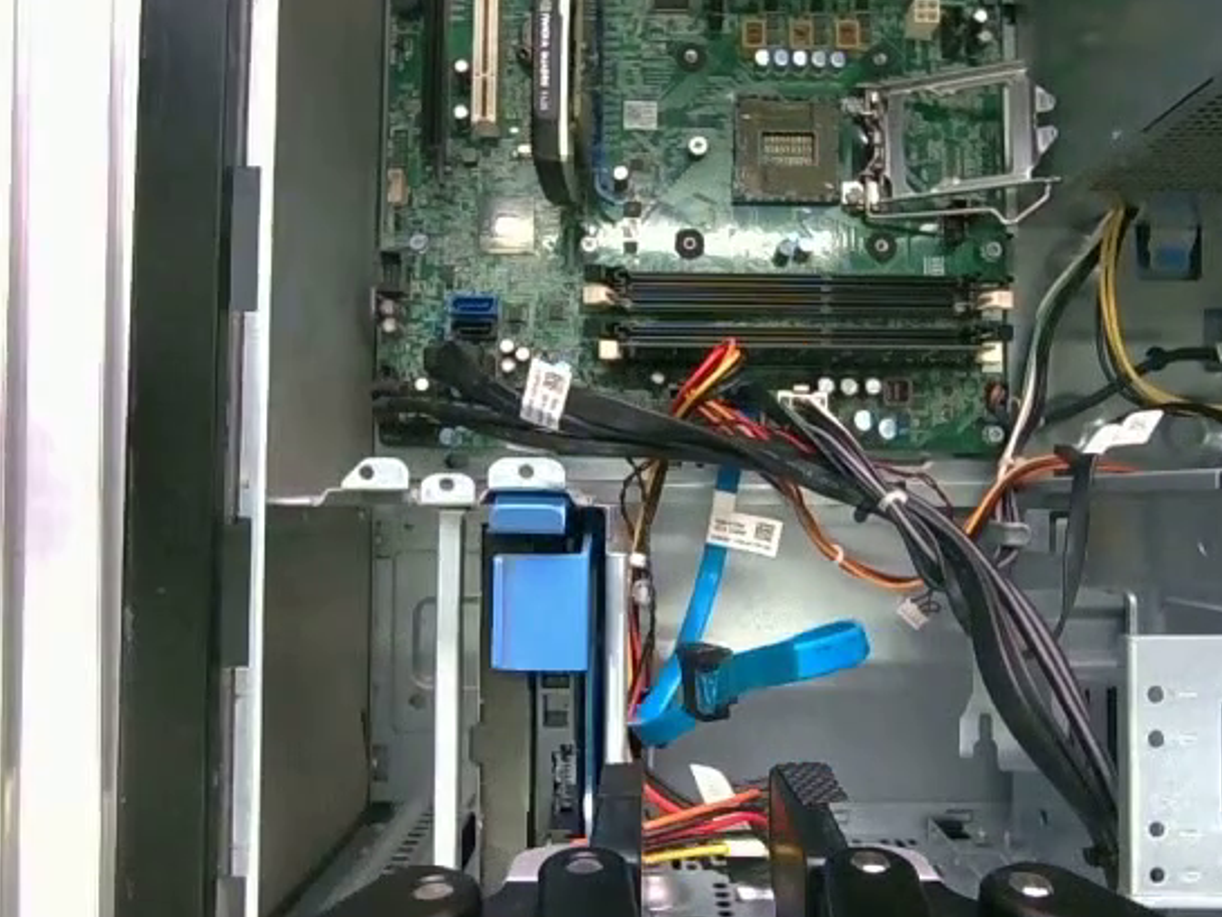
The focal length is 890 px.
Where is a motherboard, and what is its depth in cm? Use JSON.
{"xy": [682, 133], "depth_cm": 34.9}
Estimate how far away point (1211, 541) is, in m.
0.223
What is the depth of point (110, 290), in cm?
36.2
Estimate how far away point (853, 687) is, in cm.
35.7
